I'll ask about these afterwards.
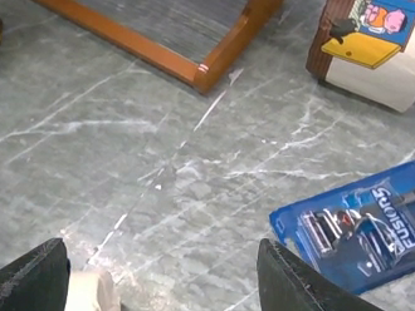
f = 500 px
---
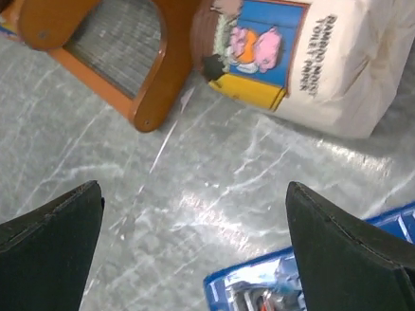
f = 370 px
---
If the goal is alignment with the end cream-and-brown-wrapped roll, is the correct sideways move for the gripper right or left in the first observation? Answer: Right.
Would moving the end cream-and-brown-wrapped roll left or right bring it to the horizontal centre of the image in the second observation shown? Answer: Left.
